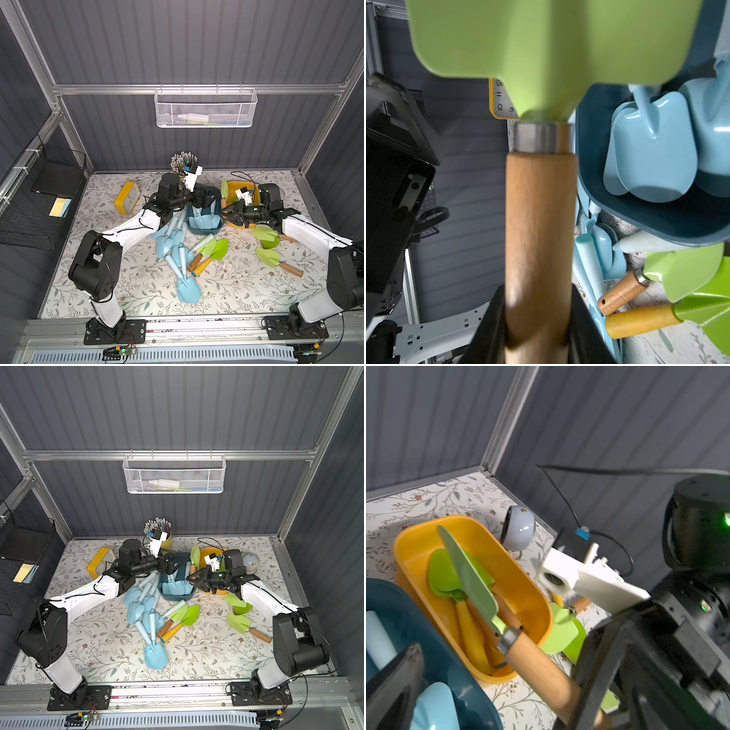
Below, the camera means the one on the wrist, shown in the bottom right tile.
**What move in the gripper's own frame would carry the fingertips to the held handle near (533, 667)?**
0.9 centimeters to the right / 6.2 centimeters down / 3.5 centimeters forward

**What forward advance puts the fingertips level with the orange box near (412, 546)?**
approximately 24.8 centimeters

**how far left or right do the fingers have to go to be in line with the orange box near (412, 546)**
17.0 centimeters to the left

